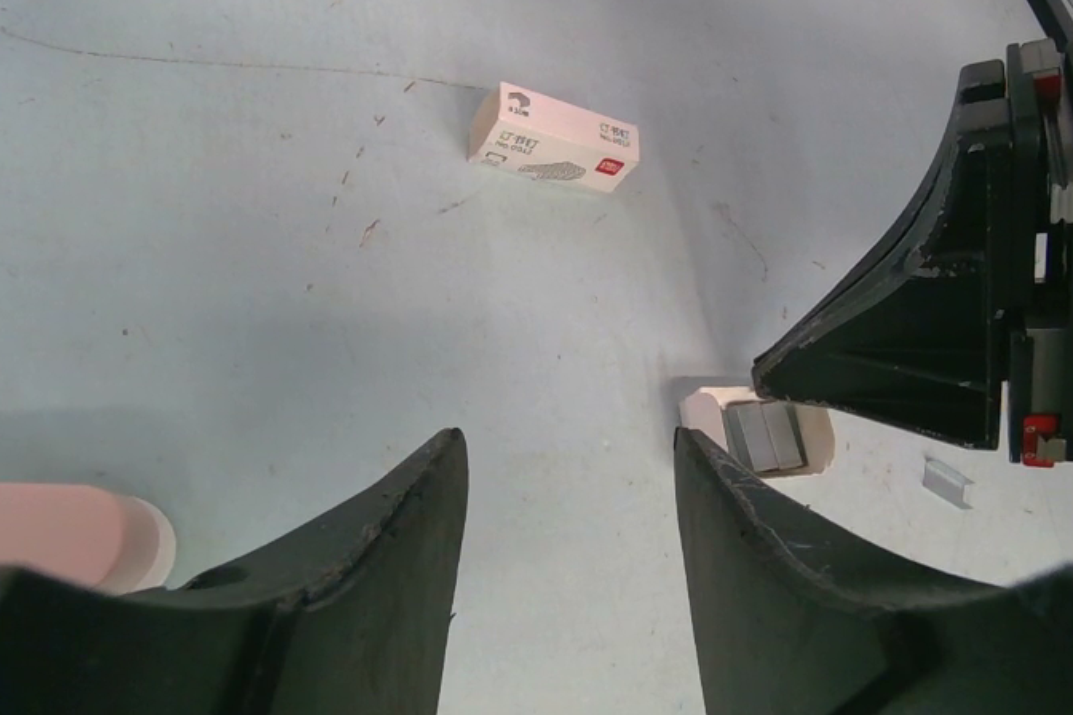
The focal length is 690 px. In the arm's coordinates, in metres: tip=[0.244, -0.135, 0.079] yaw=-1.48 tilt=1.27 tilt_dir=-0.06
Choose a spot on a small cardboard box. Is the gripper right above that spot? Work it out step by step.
Small cardboard box: at (542, 138)
Going straight down, the gripper lands at: (464, 494)
Offset right in the picture ≈ 0.010 m
Offset up in the picture ≈ 0.115 m
Picture right, in the arm's axes = (cos(yaw), sin(yaw)) = (cos(-1.48), sin(-1.48)) = (0.091, -0.996)
Picture up, in the arm's axes = (-sin(yaw), cos(yaw)) = (0.996, 0.091)
Move = offset right · picture right + offset up · picture up = 0.010 · (0.091, -0.996) + 0.115 · (0.996, 0.091) = (0.115, 0.001) m
New position = tip + move = (0.244, -0.135) + (0.115, 0.001) = (0.359, -0.134) m
Distance to move = √(0.115² + 0.001²) = 0.115 m
Lined up (within 0.02 m)? 0.115 ≥ 0.02, so no
